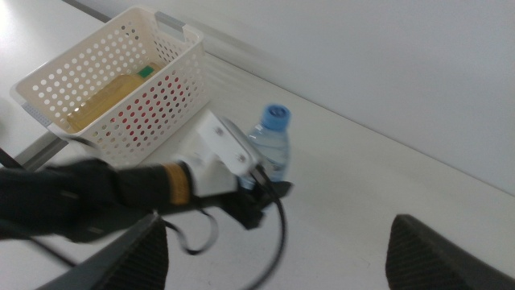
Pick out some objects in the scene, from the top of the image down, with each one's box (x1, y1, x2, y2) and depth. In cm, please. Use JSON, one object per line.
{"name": "white plastic basket", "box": [11, 6, 208, 166], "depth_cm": 56.3}
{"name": "yellow bottle", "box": [67, 63, 161, 132], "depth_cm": 68.7}

